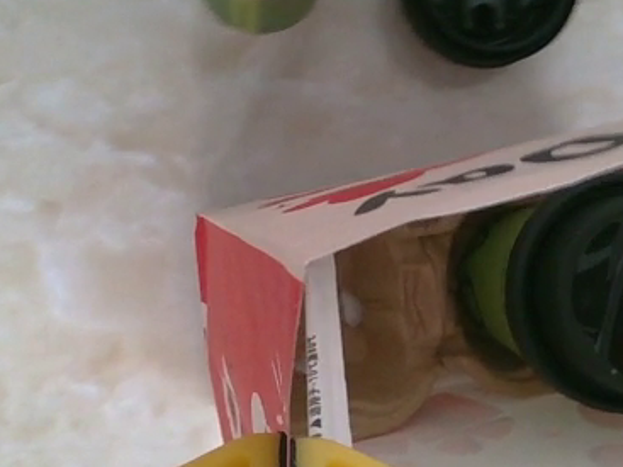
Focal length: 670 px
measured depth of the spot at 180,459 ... 34.8 cm
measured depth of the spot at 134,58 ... 34.4 cm
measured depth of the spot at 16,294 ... 33.8 cm
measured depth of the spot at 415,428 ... 29.2 cm
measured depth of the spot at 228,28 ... 34.8 cm
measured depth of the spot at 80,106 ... 34.1 cm
